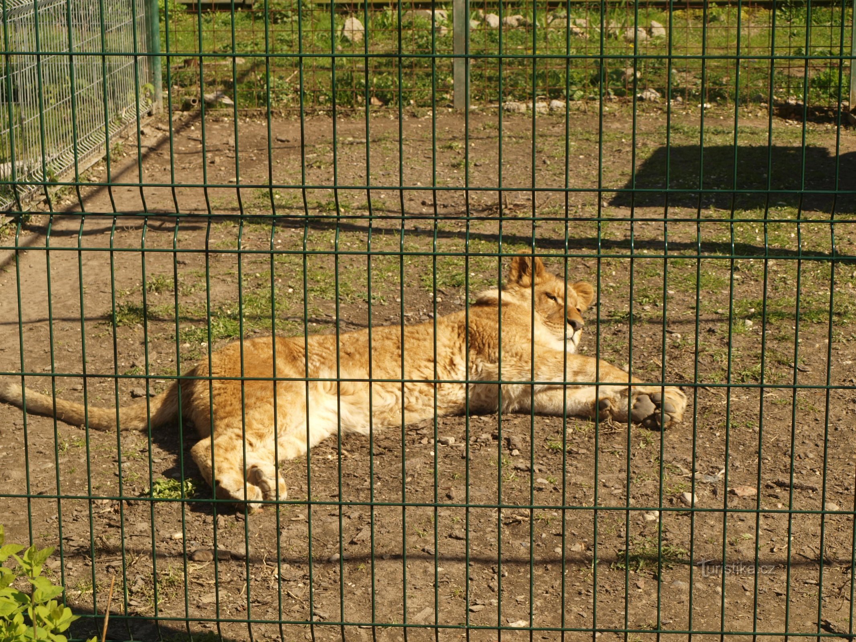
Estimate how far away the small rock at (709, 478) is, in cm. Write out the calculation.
Endpoints: (697, 480), (723, 477)
True size ~ 15.6 cm
Size in the image = sqrt((723 - 697)**2 + (480 - 477)**2) = 26 px
Focal length ~ 1060 px
Distance = focal length * true size / size in the image = 1060 * 15.6 / 26 = 636.0 cm
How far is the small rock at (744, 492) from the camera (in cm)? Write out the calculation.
Endpoints: (728, 492), (757, 490)
True size ~ 16.7 cm
Size in the image = sqrt((757 - 728)**2 + (492 - 490)**2) = 29 px
Distance = focal length * true size / size in the image = 1060 * 16.7 / 29 = 610.4 cm
